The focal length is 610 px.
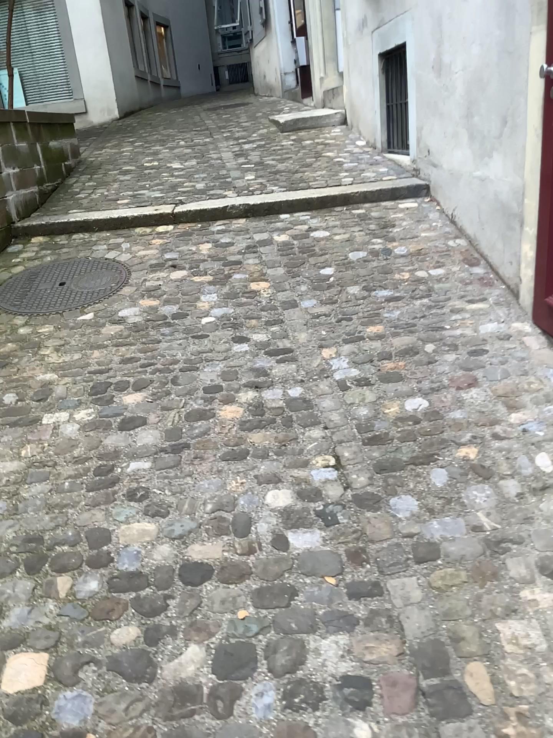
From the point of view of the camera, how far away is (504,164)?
2.70 m

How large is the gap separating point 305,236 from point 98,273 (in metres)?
1.22

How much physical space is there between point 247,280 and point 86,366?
101 centimetres

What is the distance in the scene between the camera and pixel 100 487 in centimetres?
197

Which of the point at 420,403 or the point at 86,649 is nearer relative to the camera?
the point at 86,649

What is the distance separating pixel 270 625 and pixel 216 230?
276cm

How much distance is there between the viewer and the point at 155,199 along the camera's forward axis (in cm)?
432

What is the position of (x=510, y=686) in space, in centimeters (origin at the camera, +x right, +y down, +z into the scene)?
(53, 73, 138)

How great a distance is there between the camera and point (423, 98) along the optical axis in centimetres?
396

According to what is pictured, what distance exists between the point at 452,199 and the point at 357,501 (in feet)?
7.54

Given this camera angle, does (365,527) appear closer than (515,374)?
Yes

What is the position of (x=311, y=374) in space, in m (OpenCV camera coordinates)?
(0.14, 0.06, 2.46)

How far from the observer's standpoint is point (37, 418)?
2.30 metres

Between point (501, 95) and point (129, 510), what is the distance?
89.5 inches

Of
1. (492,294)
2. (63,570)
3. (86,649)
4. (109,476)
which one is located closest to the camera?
(86,649)

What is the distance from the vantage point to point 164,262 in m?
3.49

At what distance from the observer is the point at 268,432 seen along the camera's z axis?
7.14ft

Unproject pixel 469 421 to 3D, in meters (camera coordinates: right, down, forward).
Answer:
(0.68, 0.21, 2.13)

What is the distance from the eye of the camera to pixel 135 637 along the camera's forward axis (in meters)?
1.54

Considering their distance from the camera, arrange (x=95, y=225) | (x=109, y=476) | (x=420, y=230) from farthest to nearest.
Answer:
(x=95, y=225), (x=420, y=230), (x=109, y=476)

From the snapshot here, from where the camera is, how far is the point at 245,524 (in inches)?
71.9

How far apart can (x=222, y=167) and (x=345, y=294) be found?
2442 millimetres

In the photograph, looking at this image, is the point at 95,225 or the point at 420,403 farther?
the point at 95,225
